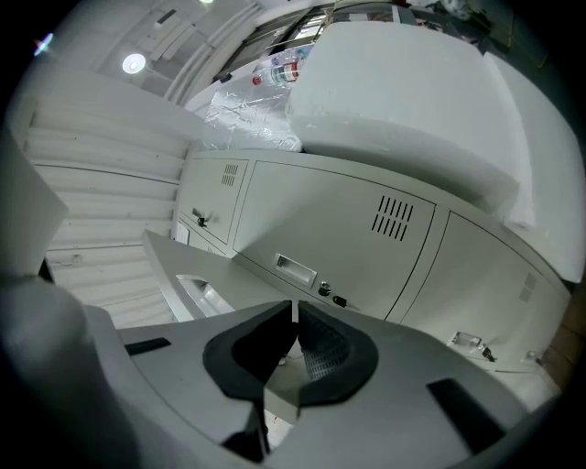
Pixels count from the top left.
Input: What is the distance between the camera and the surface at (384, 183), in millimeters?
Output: Maybe 222 mm.
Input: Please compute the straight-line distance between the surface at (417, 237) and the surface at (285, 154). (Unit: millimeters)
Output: Somewhere around 332 mm.
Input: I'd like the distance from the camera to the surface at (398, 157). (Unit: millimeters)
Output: Looks like 215 mm.
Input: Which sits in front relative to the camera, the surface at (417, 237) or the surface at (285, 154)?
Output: the surface at (417, 237)
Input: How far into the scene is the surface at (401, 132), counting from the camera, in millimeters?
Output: 166 mm or so.
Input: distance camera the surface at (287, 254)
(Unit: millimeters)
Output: About 309 mm.
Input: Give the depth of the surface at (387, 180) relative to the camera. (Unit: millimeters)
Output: About 219 mm.
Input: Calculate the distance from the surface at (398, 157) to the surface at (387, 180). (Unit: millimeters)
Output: It's about 63 mm.
